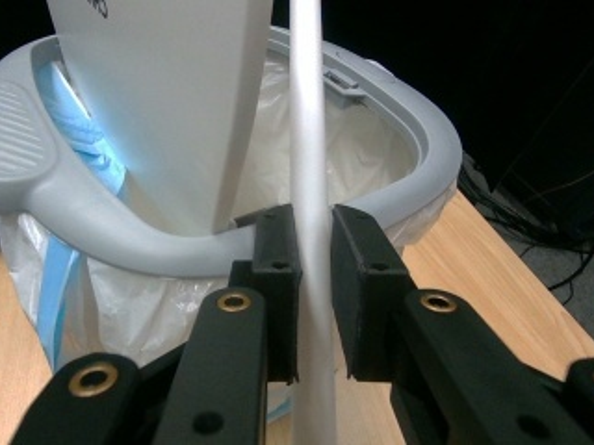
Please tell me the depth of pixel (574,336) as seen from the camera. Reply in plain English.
Relative to the camera, pixel (574,336) sits at a depth of 0.458 m.
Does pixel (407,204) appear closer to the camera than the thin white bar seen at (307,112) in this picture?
no
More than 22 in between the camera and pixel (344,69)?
no
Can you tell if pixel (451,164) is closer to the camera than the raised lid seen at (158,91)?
no
